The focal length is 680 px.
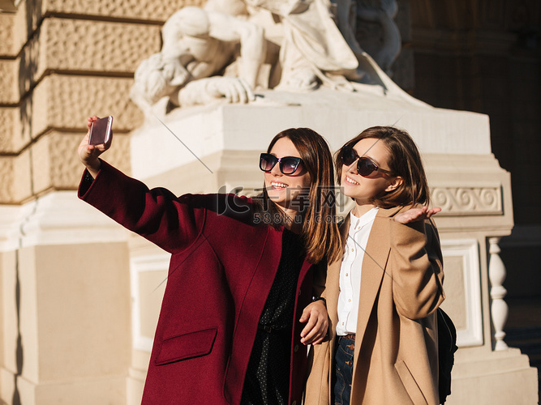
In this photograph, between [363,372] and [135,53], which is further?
[135,53]

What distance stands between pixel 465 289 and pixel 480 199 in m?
0.55

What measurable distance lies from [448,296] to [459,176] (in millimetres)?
722

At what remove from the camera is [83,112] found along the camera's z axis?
5.01 metres

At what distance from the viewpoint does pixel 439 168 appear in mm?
4054

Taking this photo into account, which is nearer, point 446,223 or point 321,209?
point 321,209

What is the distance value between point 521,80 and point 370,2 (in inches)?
295

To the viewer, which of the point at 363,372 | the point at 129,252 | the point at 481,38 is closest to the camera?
the point at 363,372

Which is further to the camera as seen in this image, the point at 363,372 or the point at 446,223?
the point at 446,223

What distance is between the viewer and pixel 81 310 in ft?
15.4

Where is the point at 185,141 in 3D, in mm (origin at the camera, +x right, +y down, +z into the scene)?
(-515, -370, 4132)

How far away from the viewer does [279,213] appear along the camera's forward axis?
2219 mm

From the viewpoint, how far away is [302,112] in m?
3.94

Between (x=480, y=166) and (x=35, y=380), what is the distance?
3242mm

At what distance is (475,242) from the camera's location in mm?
4079

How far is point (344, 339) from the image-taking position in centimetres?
210

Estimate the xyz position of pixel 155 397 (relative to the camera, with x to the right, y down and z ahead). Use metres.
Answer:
(-0.34, 0.58, 2.04)

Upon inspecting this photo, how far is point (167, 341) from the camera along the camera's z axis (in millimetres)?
2053

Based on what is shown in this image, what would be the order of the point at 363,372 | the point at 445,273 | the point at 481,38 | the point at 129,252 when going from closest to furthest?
1. the point at 363,372
2. the point at 445,273
3. the point at 129,252
4. the point at 481,38

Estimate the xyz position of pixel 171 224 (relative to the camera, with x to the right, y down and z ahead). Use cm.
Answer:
(-29, 7, 200)

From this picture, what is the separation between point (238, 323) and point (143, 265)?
2574 millimetres

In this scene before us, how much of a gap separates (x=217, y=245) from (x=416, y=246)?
61 cm

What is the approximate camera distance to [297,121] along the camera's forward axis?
3938 millimetres
